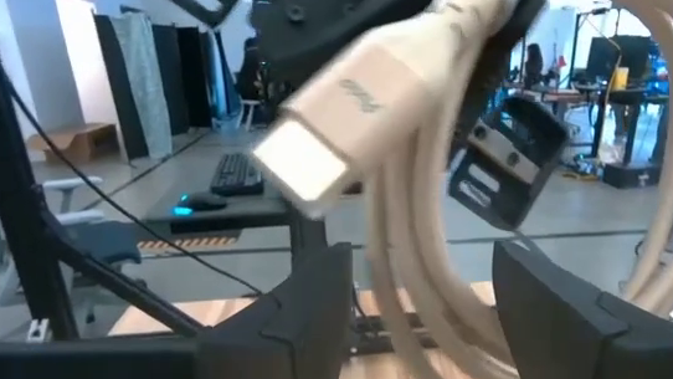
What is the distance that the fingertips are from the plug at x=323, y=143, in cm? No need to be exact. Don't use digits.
five centimetres
